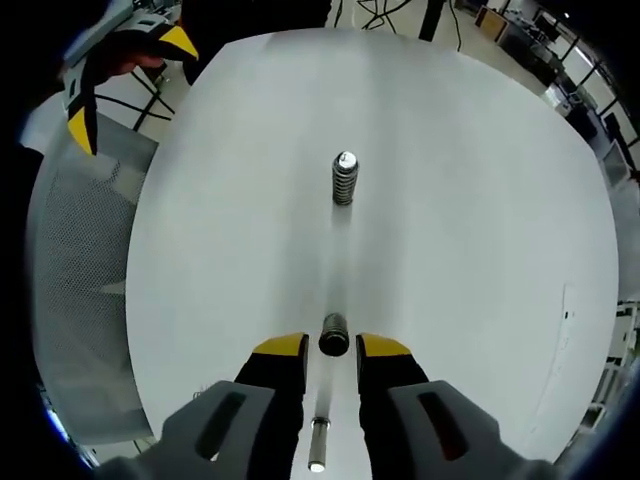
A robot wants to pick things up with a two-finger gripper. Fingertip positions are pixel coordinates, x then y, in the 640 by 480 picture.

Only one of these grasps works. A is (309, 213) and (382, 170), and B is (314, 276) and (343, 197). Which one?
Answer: A

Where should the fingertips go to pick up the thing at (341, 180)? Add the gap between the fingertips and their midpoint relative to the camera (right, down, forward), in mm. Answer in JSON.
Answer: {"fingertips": [[321, 174], [367, 193]], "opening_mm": 35, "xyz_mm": [11, -42, 142]}

